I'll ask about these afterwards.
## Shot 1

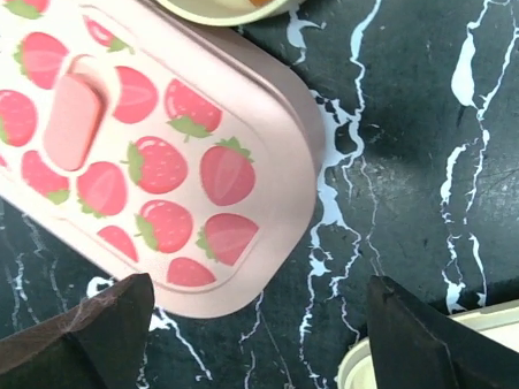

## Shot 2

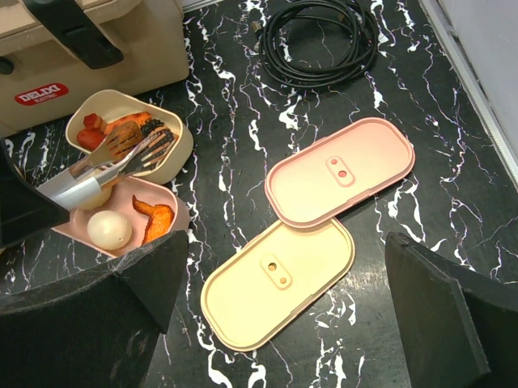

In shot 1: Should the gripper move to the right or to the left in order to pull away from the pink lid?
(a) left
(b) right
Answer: (b)
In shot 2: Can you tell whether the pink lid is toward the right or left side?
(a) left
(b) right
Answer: (b)
